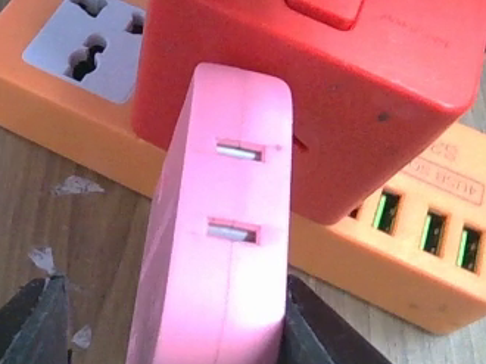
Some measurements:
Prompt: How big is the sideways gap from the hand to the pink plug @ (206, 332), and which way, in inches?
Response: 0.2in right

Prompt: From the jaws, how far left or right is the orange socket strip @ (435, 248), in inches?
Response: 2.7in right

Prompt: How far forward of the tool tip is the orange socket strip @ (435, 248), along the tool axis, in inches?
Response: 1.8in

Prompt: What depth does the camera see the pink plug @ (206, 332) at, in inches?
Response: 3.1in

